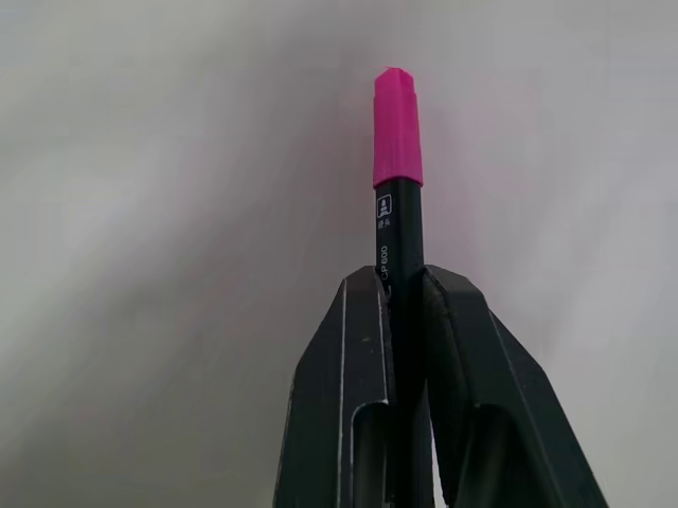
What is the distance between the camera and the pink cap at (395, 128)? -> Maybe 4.0 inches.
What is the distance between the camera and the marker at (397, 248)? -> Its depth is about 3.7 inches.
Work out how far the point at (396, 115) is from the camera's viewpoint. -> About 4.1 inches from the camera.
